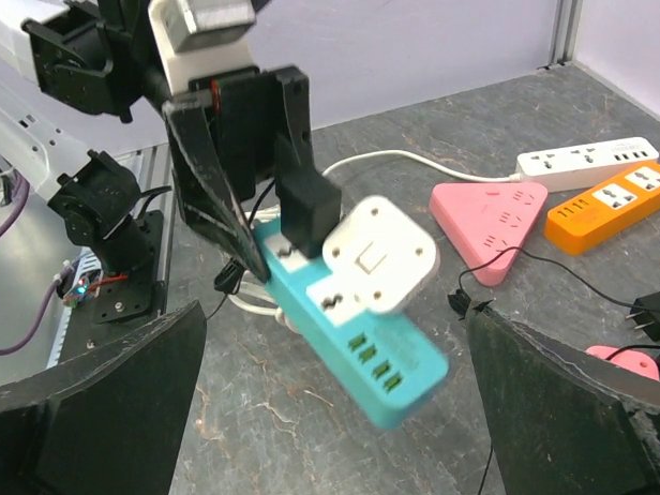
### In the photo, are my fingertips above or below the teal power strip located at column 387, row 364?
above

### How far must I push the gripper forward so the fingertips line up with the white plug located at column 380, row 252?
9 cm

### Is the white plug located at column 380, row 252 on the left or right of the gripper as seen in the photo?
right

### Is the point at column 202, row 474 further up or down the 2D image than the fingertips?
down

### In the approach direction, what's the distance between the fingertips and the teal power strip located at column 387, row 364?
4 cm

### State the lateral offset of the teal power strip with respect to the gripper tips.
right: 3 cm

